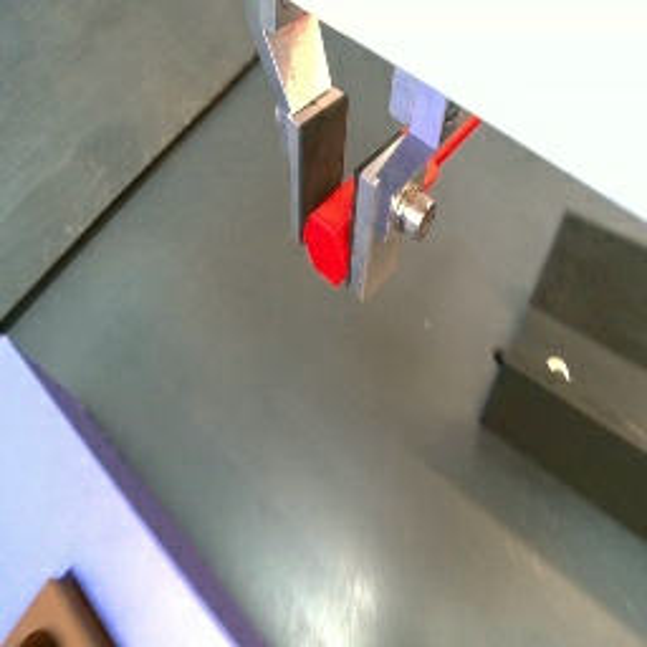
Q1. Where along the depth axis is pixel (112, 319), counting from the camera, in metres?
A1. 0.254

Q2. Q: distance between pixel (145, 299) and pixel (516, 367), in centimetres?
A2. 21.7

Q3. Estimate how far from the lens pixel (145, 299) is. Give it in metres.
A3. 0.256

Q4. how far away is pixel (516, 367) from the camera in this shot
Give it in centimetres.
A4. 15.2

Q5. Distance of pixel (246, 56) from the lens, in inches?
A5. 13.6

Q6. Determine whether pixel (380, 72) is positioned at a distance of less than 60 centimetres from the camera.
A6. Yes.

